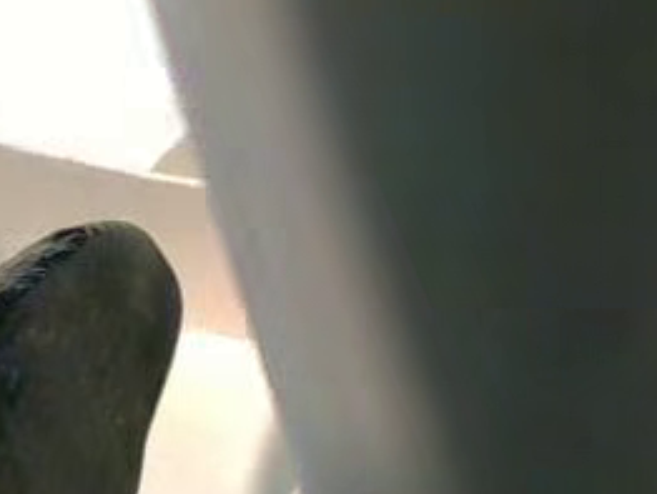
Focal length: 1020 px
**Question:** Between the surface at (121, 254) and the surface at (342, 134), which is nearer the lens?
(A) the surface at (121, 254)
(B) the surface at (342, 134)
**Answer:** (B)

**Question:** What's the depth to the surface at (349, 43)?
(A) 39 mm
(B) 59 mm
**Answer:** (B)

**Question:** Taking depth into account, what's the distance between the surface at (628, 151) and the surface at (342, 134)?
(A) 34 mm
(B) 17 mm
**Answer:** (B)

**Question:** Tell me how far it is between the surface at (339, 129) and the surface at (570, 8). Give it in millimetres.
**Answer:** 18 mm

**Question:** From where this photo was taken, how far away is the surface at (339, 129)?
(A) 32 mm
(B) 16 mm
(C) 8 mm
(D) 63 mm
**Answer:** (D)

